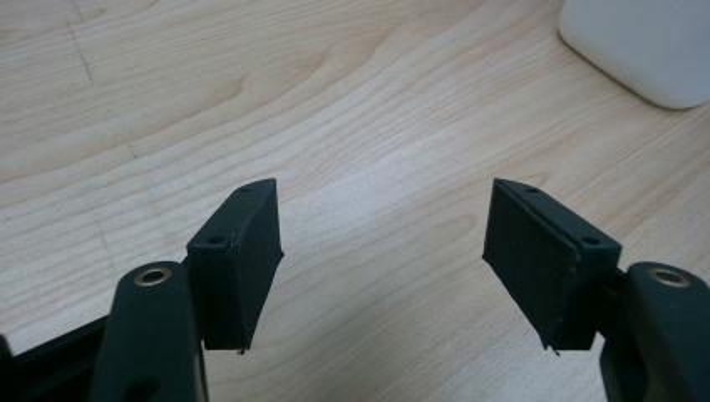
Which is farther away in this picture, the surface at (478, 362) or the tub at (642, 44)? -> The tub at (642, 44)
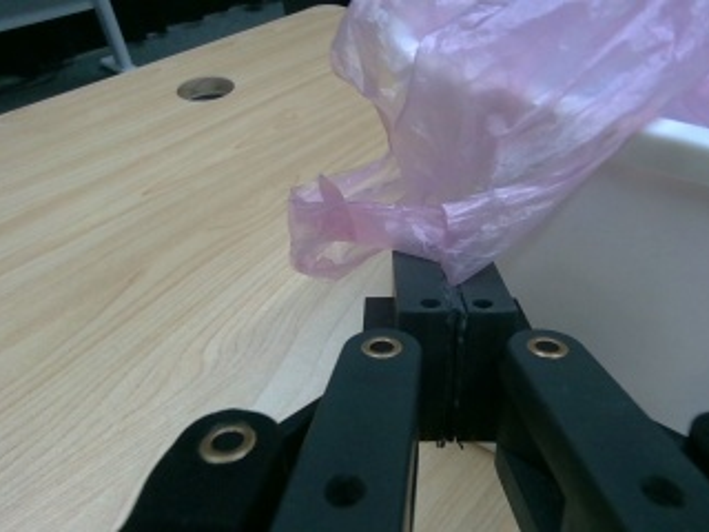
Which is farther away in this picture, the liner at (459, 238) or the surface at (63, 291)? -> The surface at (63, 291)
